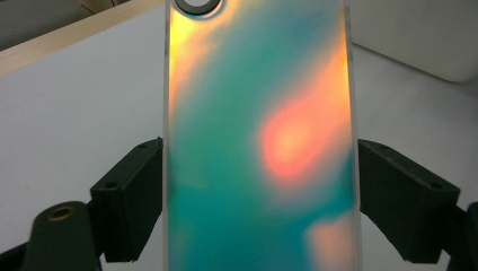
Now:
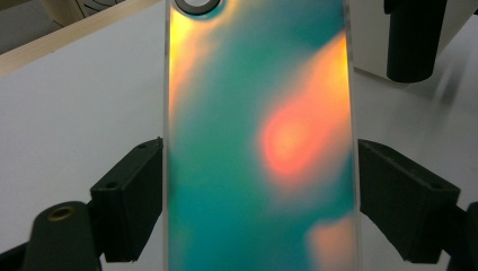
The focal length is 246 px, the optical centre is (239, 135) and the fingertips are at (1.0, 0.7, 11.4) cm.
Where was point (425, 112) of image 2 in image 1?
[474, 111]
